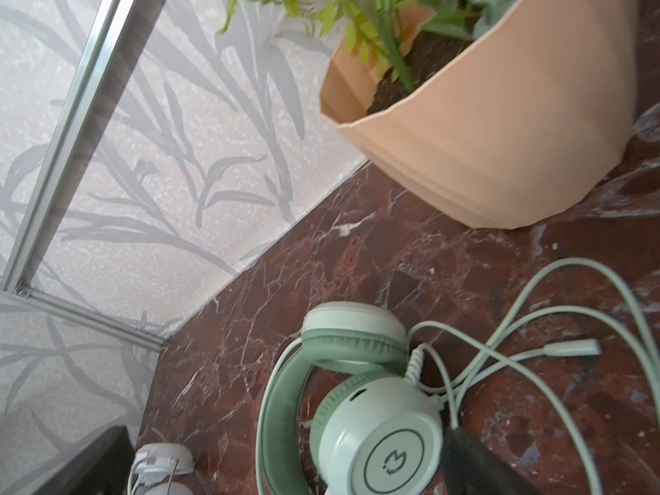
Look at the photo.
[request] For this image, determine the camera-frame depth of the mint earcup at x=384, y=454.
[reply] About 0.230 m.
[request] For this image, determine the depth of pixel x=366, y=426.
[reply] About 0.219 m.
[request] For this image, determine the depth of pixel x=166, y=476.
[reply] About 0.414 m.
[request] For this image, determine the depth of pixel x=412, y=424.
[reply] About 0.235 m.
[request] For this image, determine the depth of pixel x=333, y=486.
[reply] About 0.227 m.
